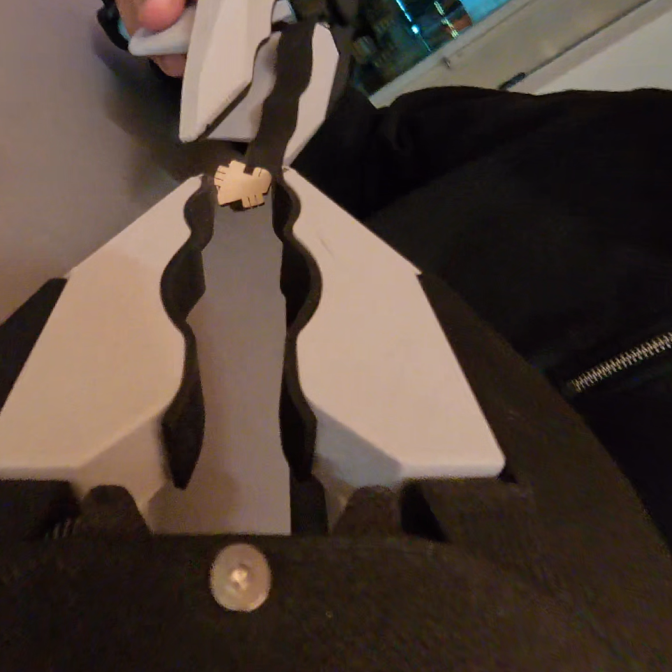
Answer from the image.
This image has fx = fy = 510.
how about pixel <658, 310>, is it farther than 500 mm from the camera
No.
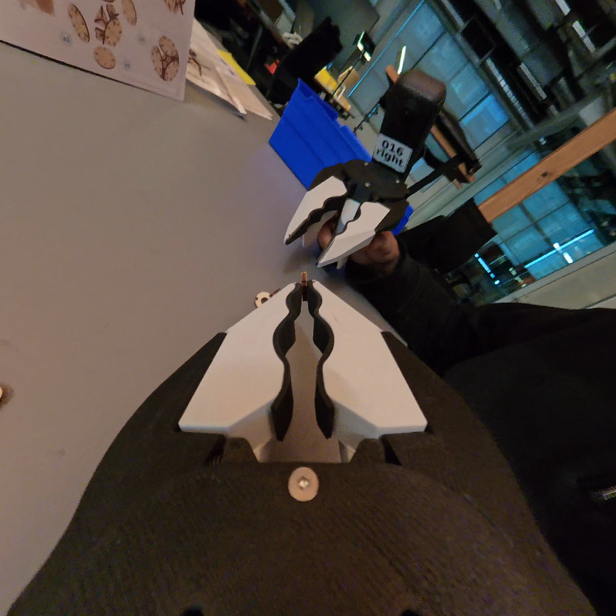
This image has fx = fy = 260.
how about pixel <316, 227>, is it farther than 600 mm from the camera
No.
